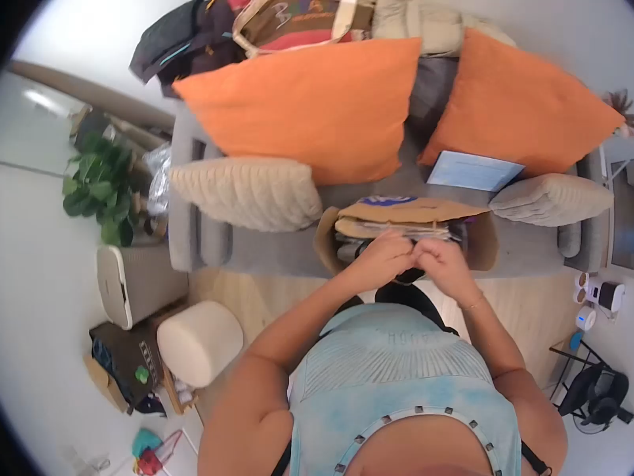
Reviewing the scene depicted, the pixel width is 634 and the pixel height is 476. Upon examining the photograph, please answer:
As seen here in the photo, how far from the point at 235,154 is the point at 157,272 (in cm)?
93.6

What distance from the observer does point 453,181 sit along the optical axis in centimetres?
70.1

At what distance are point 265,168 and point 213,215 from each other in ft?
0.865

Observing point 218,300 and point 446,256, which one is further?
point 218,300

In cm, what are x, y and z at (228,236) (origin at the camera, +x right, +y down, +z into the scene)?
(-35.3, -0.7, 93.0)

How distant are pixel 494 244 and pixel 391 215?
221 mm

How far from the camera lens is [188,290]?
4.666 feet

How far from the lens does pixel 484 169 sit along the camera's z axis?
1.925 feet

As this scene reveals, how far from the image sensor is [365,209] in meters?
0.474

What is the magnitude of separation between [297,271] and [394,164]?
53.4 cm

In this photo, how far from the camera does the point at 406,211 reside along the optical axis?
0.453 metres

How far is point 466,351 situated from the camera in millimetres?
202

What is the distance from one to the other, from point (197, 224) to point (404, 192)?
777mm

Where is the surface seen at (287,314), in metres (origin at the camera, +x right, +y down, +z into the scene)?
(-0.046, 0.114, 0.352)

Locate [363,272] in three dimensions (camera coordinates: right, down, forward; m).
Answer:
(0.063, 0.048, 0.326)

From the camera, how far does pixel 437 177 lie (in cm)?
70.9

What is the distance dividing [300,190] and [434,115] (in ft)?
1.593

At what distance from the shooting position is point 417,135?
2.409 feet

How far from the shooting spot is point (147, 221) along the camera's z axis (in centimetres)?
137.3
